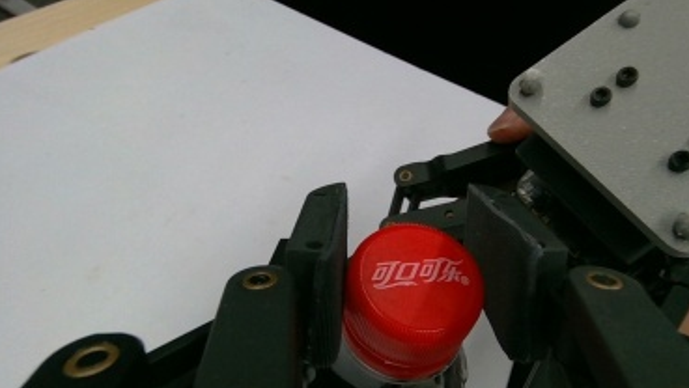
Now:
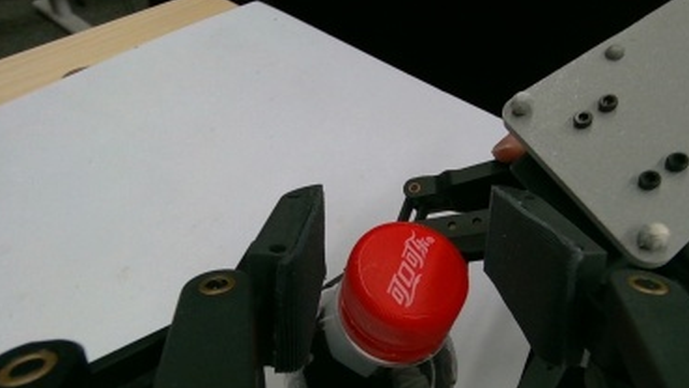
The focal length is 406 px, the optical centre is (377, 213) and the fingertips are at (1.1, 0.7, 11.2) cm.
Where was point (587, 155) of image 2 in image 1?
[608, 136]
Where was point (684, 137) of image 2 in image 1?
out of view
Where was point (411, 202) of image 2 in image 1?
[403, 191]
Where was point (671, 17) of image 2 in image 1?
out of view
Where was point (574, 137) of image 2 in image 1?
[591, 116]
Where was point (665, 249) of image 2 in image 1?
out of view
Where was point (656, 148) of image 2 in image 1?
[684, 125]
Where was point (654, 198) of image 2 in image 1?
[688, 181]
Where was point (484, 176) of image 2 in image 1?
[480, 159]
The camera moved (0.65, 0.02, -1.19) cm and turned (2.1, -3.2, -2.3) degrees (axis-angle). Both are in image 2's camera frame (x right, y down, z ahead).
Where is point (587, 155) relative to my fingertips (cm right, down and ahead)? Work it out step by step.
Match in image 1: (608, 136)
Lens distortion: small
With the camera's turn undone = (608, 136) rotated by (-2.1, 3.2, 2.3) degrees = (640, 159)
Disparity in x = 640 − 587 = 53 px
Pixels from centre = 640 − 377 = 263 px
Depth = (focal length × move right − pixels from centre × move ahead) ÷ disparity = (406 × 0.65 − 263 × (-1.19)) ÷ 53 = (263.9 − (-312.97)) ÷ 53 = 576.87 ÷ 53 = 10.9 cm
Right of the camera = (x − centre x) × depth ÷ focal length = (587 − 377) × 10.9 ÷ 406 = 5.6 cm
Down from the camera = (y − centre y) × depth ÷ focal length = (155 − 213) × 10.9 ÷ 406 = -1.6 cm
From the fingertips = (right, down, depth) − fingertips = (5.6, -1.6, 10.9) − (1.1, 0.7, 11.2) = (4.5, -2.3, -0.3) cm
Between the fingers? no
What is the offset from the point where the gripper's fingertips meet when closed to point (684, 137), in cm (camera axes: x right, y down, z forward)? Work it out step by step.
Match in image 1: out of view, so can't triangulate
Depth by eye ≈ 10.1 cm
Right of the camera = (x − centre x) × depth ÷ focal length = (684 − 377) × 10.1 ÷ 406 = 7.6 cm
Down from the camera = (y − centre y) × depth ÷ focal length = (137 − 213) × 10.1 ÷ 406 = -1.9 cm
From the fingertips = (right, down, depth) − fingertips = (7.6, -1.9, 10.1) − (1.1, 0.7, 11.2) = (6.5, -2.6, -1.1) cm
Between the fingers? no
